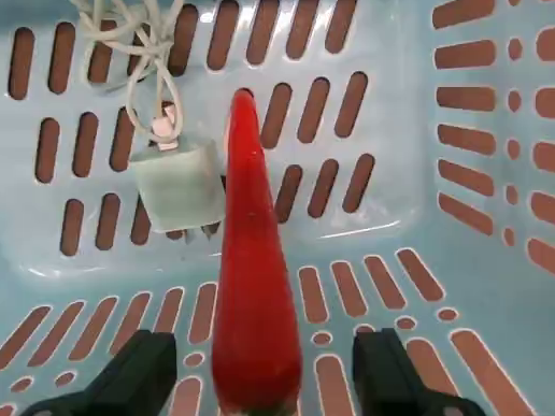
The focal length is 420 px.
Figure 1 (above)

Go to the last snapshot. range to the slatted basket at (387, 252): 24.5 cm
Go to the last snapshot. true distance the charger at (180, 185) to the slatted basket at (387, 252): 12.5 cm
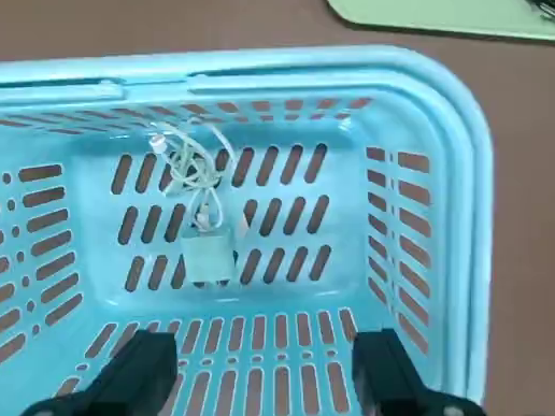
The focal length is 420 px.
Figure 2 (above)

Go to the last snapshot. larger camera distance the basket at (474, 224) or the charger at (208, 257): The charger
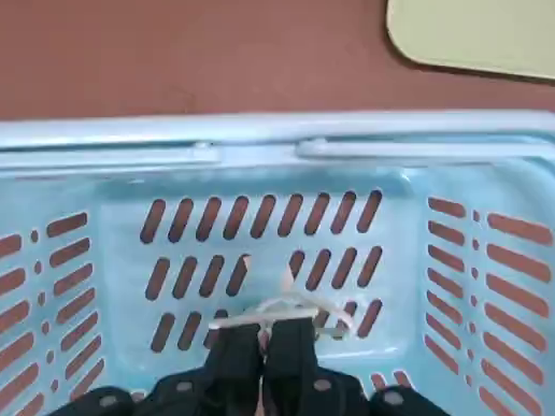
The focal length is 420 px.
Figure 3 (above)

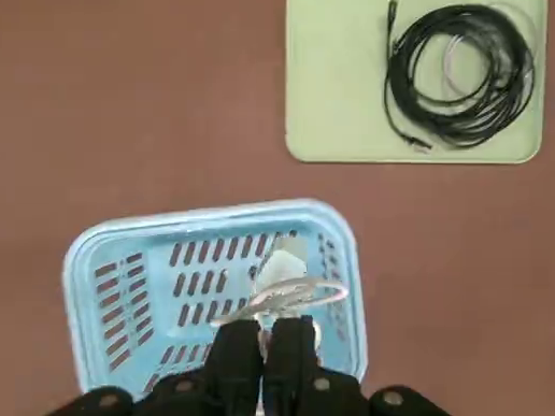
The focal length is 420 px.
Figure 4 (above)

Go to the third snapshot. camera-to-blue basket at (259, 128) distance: 15.6 cm
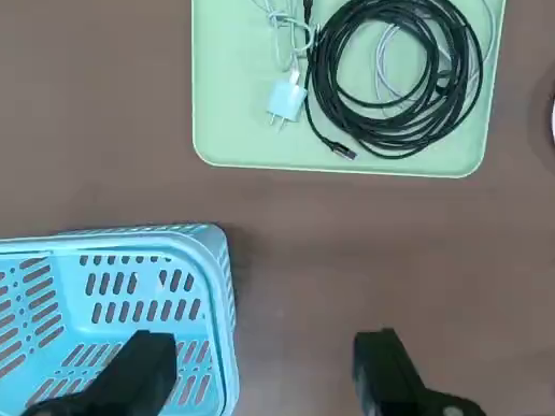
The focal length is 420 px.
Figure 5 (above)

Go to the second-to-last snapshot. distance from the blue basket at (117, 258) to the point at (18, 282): 22.3 cm
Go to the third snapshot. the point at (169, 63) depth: 31.7 cm
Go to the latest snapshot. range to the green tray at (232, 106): 54.8 cm
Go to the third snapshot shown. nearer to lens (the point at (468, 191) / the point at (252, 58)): The point at (468, 191)
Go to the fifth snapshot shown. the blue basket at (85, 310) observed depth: 64.0 cm
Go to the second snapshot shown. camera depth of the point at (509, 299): 40.1 cm
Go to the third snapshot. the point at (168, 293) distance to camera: 34.5 cm
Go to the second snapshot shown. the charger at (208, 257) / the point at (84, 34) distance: 21.7 cm
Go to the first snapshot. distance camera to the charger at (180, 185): 22.3 cm
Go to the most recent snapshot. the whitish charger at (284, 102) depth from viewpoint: 53.8 cm
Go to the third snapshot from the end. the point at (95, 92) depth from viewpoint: 31.8 cm
